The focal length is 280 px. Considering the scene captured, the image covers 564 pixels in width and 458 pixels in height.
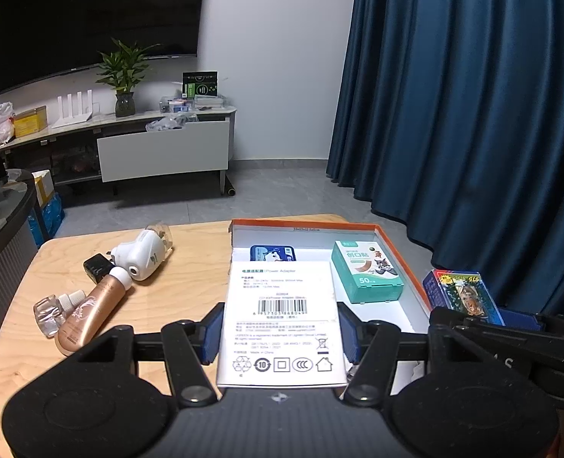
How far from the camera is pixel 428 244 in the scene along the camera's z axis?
1226 mm

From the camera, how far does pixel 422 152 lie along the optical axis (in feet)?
3.979

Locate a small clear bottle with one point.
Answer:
(52, 314)

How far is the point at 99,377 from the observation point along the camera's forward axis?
0.056m

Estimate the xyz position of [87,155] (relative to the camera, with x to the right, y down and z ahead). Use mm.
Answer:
(-979, -386, 1156)

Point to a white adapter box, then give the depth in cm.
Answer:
(282,319), 13.2 cm

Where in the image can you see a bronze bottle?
(92,315)

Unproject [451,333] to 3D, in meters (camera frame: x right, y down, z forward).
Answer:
(0.061, 0.037, 0.084)

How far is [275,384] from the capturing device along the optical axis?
4.23 inches

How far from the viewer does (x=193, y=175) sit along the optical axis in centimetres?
170.5

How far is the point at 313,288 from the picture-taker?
14.7 centimetres

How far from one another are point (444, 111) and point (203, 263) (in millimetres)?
1184

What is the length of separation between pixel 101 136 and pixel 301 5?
1357mm

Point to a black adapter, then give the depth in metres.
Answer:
[98,268], 0.322 metres

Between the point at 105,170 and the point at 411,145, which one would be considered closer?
the point at 105,170

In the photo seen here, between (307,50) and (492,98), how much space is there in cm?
115.6

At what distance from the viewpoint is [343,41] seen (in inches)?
59.44

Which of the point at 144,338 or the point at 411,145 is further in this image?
the point at 411,145

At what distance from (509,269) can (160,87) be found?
6.340ft

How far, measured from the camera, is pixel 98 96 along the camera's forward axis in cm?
123.4

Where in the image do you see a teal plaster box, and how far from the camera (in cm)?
(366, 275), 35.0 cm
